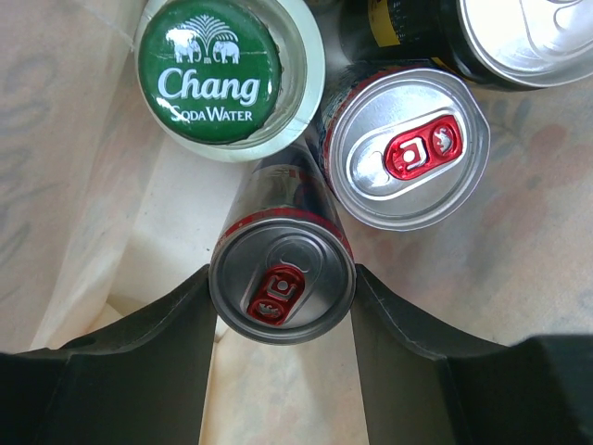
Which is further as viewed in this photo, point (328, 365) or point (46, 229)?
point (328, 365)

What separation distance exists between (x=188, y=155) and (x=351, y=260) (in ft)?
0.511

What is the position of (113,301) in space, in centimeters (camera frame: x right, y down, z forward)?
(-13.9, 5.8, 27.0)

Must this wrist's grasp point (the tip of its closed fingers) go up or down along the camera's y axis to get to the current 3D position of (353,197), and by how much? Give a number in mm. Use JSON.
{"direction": "up", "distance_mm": 29}

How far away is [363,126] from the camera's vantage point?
4.34 inches

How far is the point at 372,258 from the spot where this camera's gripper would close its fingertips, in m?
0.058

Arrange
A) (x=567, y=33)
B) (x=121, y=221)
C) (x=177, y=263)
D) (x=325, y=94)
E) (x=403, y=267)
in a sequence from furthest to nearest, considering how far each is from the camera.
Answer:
(x=177, y=263), (x=121, y=221), (x=403, y=267), (x=325, y=94), (x=567, y=33)

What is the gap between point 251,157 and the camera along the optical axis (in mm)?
121

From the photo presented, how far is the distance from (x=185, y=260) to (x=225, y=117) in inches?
8.40

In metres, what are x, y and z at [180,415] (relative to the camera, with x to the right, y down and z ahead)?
(-0.030, 0.048, 0.091)

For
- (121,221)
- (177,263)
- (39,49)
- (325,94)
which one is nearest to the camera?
(39,49)

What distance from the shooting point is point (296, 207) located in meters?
0.125

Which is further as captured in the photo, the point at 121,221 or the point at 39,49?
the point at 121,221

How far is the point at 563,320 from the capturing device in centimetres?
9.1

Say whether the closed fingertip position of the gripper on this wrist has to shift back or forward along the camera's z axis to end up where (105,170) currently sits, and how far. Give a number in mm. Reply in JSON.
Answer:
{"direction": "forward", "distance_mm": 33}

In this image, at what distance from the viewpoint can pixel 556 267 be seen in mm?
97

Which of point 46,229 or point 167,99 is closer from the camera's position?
point 167,99

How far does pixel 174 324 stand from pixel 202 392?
37 mm

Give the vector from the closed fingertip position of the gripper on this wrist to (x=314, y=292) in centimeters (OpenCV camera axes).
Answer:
(1.1, 0.4, -2.3)

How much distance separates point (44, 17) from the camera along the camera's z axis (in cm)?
6.4

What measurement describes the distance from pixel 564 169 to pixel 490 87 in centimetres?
3.3

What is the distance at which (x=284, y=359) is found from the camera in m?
0.213

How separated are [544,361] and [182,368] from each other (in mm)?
83

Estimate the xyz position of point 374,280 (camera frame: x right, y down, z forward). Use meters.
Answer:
(0.025, 0.019, 0.121)

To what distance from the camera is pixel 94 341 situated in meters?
0.075

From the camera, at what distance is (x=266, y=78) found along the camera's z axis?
6.9 centimetres
